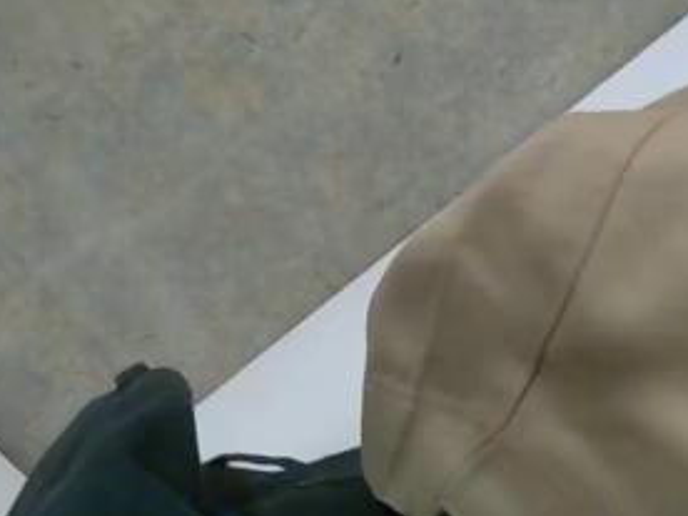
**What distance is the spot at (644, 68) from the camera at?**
642 mm

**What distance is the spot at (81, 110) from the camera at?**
600 mm

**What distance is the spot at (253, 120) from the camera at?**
625 mm

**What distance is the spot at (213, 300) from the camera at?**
654 mm

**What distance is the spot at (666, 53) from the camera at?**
640 mm

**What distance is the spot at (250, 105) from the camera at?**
622 mm

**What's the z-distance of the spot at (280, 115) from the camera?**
628 mm

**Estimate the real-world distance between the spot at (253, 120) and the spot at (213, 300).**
121 mm

